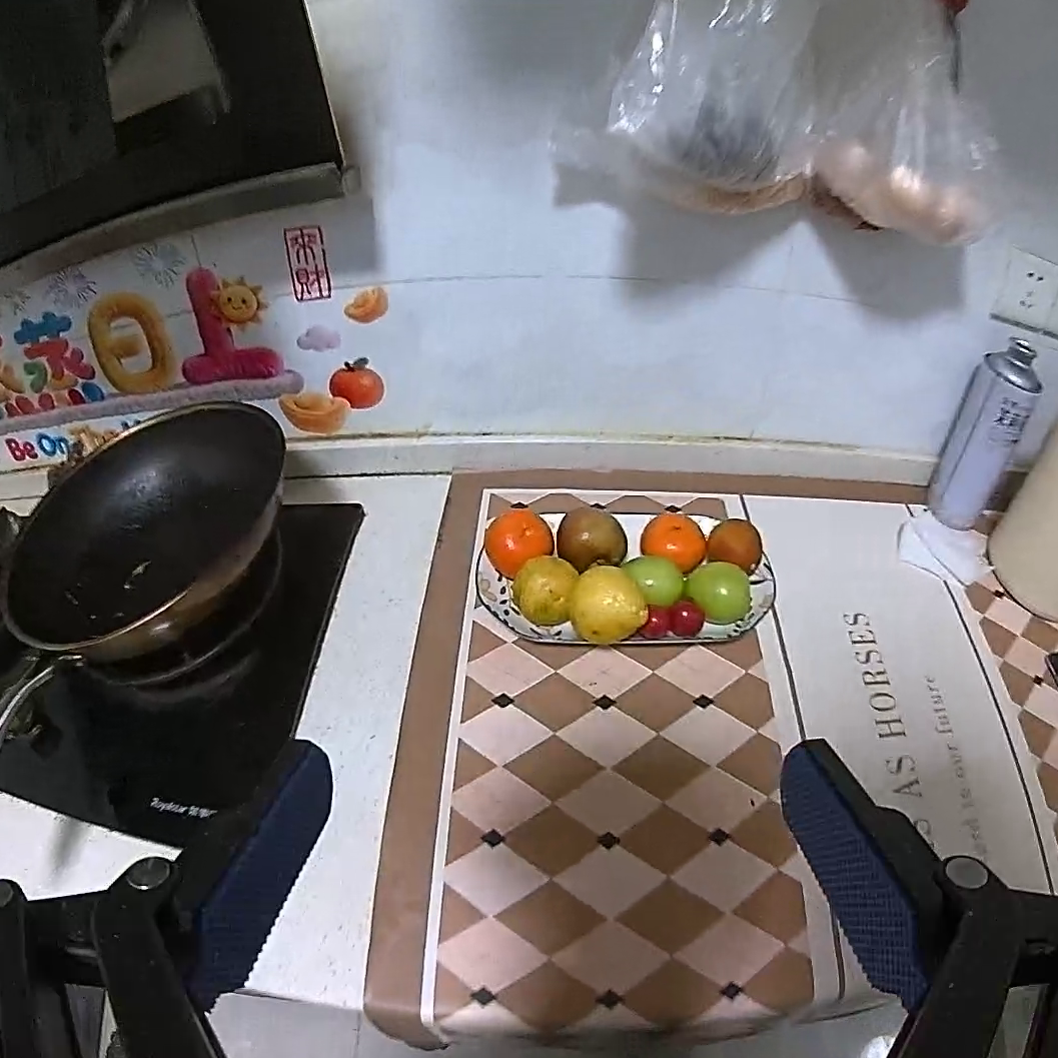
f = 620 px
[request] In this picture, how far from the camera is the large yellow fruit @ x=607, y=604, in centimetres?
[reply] approx. 46.9 cm
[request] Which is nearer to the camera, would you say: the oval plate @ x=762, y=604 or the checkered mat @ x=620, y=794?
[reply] the checkered mat
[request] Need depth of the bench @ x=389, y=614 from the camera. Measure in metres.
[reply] approx. 0.562 m
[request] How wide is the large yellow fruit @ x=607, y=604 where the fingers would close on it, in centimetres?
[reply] approx. 5.9 cm
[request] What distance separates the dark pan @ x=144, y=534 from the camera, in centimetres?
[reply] approx. 54.0 cm
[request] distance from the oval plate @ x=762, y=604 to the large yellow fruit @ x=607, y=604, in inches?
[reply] approx. 6.6 in
